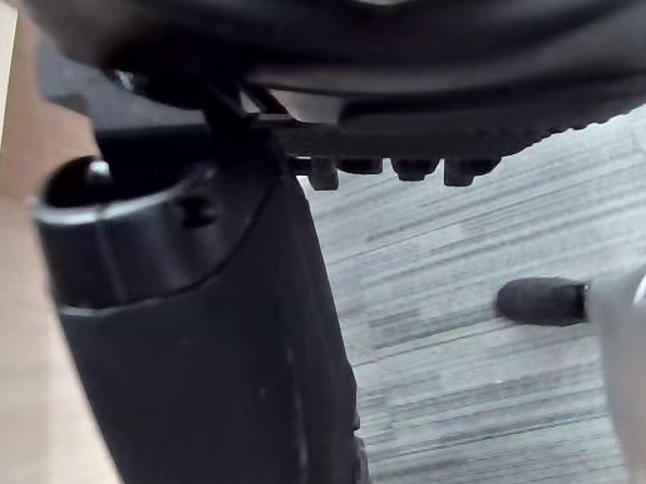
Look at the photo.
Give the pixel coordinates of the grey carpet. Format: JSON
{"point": [512, 235]}
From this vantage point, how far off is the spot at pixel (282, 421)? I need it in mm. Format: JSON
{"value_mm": 63}
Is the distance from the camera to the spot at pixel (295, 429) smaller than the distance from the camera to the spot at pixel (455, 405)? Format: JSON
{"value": true}
